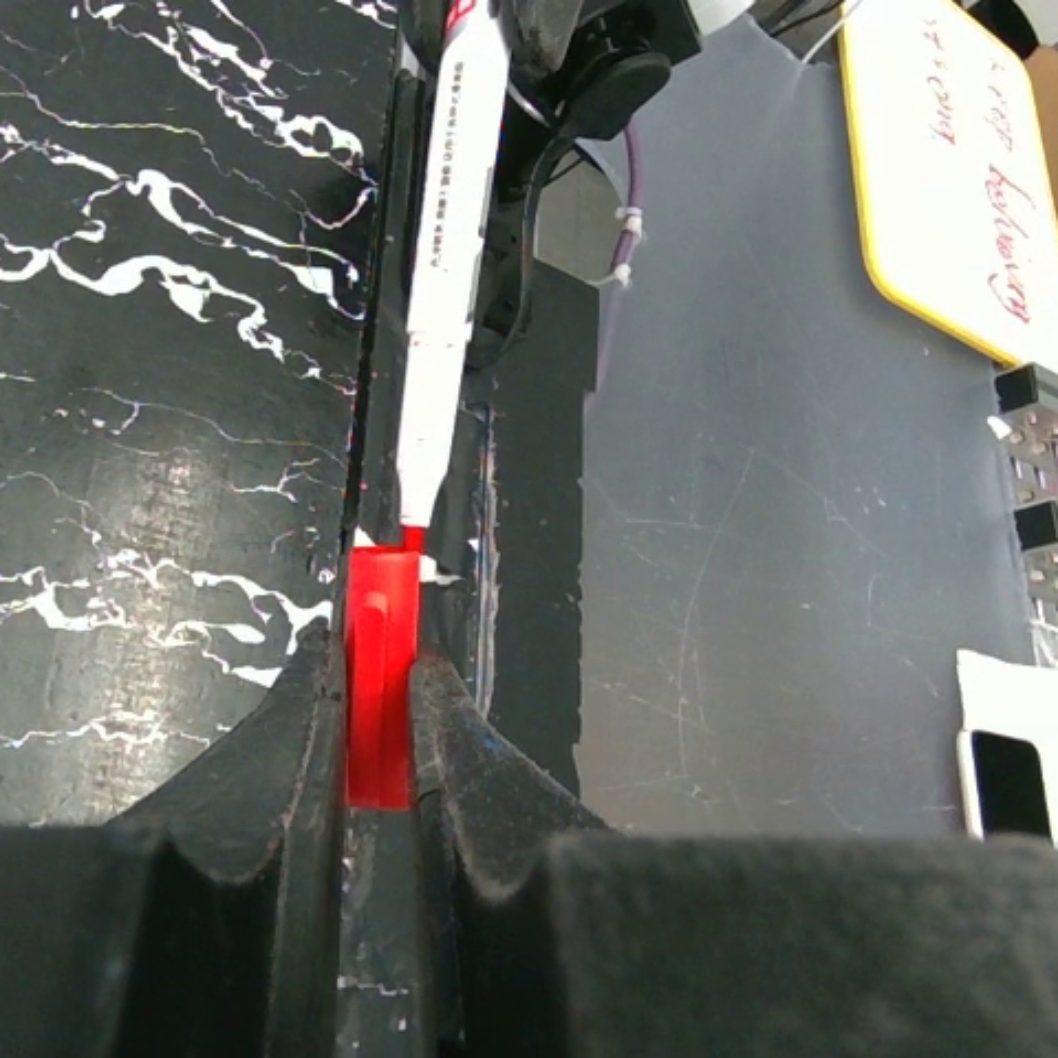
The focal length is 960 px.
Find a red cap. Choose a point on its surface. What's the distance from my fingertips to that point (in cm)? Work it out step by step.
Where the fingertips would meet: pixel (375, 652), depth ≈ 14.9 cm
Red cap: pixel (380, 591), depth ≈ 14.2 cm
Forward = object depth - fingertip depth = 14.2 - 14.9 = -0.7 cm
Right of the fingertips ≈ 0.1 cm
Down from the fingertips ≈ -1.0 cm
Straight-line distance = √(forward² + right² + down²) = √((-0.7)² + 0.1² + (-1.0)²) = 1.2 cm
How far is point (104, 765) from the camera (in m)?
0.327
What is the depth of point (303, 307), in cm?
41.8
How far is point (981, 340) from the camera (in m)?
0.690
